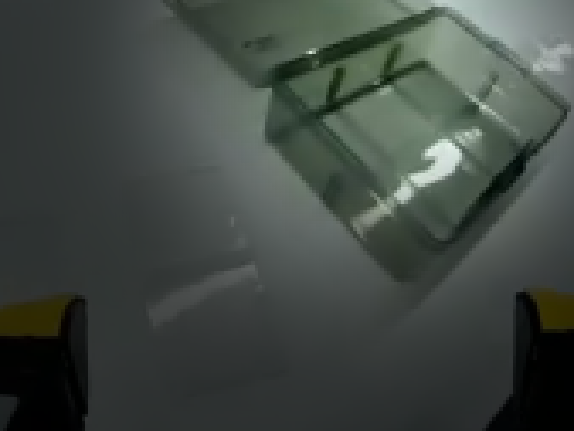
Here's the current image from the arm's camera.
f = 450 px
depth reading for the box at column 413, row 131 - 0.265 m
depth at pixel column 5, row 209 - 0.187 m
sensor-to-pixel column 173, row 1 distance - 0.245 m
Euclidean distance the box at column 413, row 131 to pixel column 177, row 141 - 0.142 m
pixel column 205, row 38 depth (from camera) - 0.237 m
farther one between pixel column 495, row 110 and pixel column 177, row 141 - pixel column 495, row 110
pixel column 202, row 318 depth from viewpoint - 0.186 m
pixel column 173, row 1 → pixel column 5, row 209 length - 0.160 m
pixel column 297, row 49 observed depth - 0.241 m
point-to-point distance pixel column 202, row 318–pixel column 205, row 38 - 0.154 m
